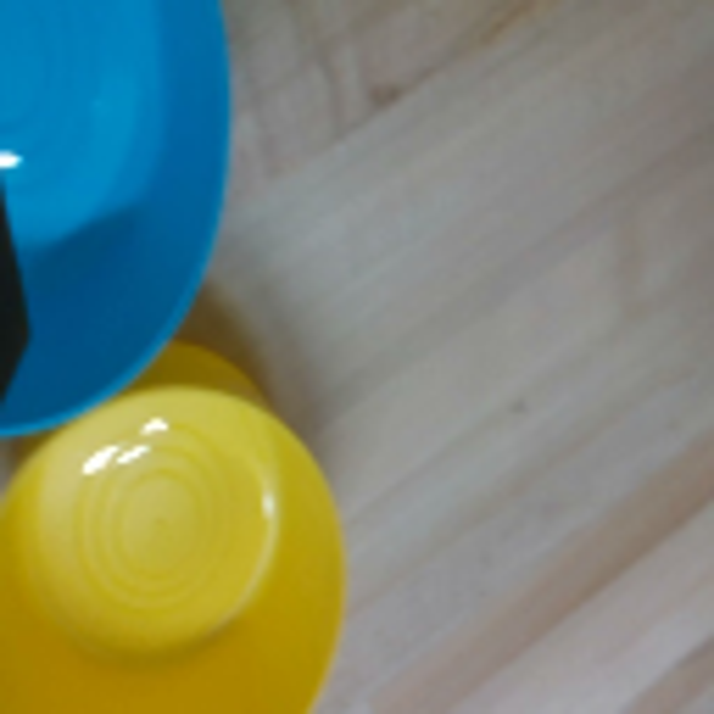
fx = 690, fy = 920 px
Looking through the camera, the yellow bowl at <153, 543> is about 10 in away.
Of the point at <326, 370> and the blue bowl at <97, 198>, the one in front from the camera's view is the blue bowl at <97, 198>.
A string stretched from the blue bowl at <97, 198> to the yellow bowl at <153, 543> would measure 4 in.
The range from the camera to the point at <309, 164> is 9 in.
